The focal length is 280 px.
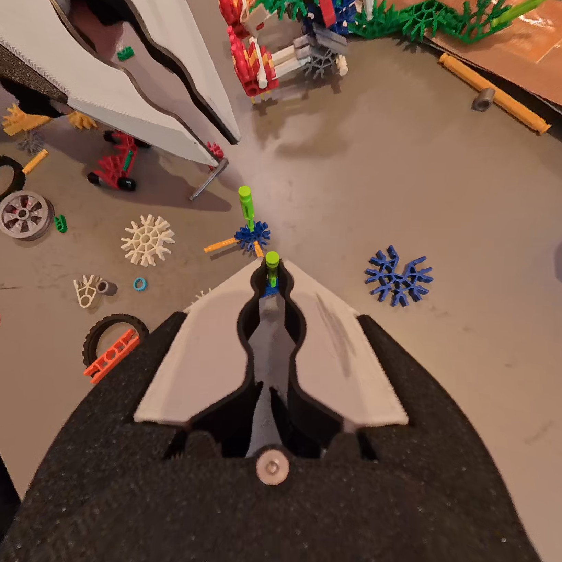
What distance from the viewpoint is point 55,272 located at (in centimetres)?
20.2

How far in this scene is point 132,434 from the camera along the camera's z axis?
58 millimetres

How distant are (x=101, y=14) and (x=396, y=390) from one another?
201 mm

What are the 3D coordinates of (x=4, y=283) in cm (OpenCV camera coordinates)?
(-21.0, 0.2, 20.5)

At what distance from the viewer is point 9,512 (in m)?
0.232

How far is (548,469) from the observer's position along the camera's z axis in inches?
5.54

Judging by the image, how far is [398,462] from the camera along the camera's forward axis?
0.181ft

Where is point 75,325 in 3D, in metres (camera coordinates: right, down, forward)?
(-0.146, 0.032, 0.190)

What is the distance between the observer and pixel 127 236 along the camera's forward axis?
8.02 inches

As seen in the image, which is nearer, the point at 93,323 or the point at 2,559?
the point at 2,559

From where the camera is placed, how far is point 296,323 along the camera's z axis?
0.338 feet

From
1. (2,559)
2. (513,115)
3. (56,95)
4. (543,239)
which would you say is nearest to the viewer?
(2,559)

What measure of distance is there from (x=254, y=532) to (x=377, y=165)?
205 mm

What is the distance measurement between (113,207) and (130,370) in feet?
0.597

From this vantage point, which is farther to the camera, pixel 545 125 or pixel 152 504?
pixel 545 125

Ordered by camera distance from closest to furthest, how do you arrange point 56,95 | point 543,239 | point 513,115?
point 56,95
point 543,239
point 513,115

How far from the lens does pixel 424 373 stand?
0.076 m

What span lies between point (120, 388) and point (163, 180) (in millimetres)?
184

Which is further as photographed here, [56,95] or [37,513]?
[56,95]

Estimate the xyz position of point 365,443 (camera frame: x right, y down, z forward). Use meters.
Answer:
(0.018, 0.036, 0.059)

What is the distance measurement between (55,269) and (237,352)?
0.662 feet

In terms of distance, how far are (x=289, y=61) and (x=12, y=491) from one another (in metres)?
0.416

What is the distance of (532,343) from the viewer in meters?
0.156
